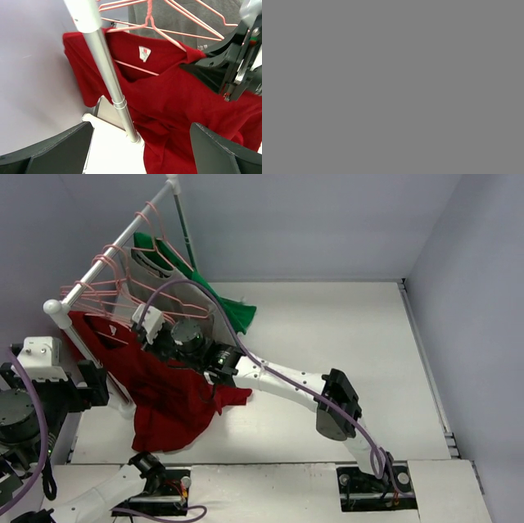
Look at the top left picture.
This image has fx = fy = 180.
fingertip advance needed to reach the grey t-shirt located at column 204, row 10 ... 34.9cm
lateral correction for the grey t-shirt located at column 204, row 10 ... Right 13.6cm
